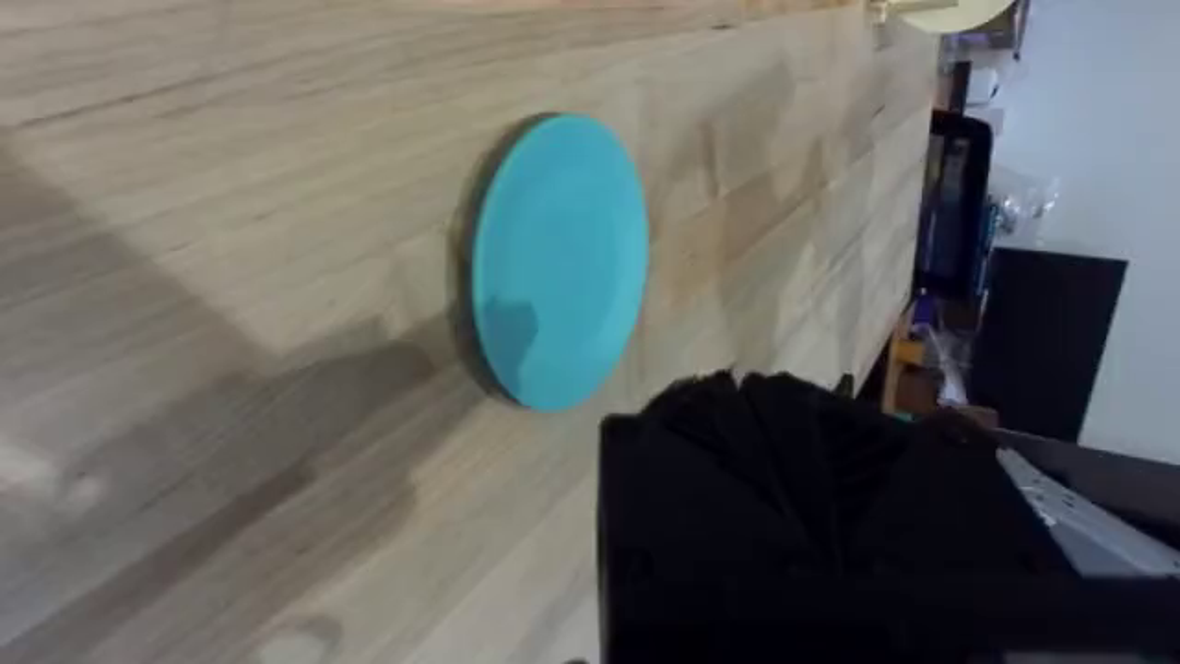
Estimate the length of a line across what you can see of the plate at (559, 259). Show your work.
Physical size: about 11.3 cm
Opposite edges: (542, 412), (562, 114)
Apparent size = sqrt((562 - 542)^2 + (412 - 114)^2) = 299 px
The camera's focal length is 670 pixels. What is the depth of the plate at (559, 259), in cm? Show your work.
Distance = focal length * physical size / apparent size = 670 * 11.3 / 299 = 25.3 cm
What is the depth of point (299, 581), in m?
0.190
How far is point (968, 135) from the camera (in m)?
1.191
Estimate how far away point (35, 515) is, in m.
0.135
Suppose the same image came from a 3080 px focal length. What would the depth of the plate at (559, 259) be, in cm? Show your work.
Distance = focal length * physical size / apparent size = 3080 * 11.3 / 299 = 116.4 cm
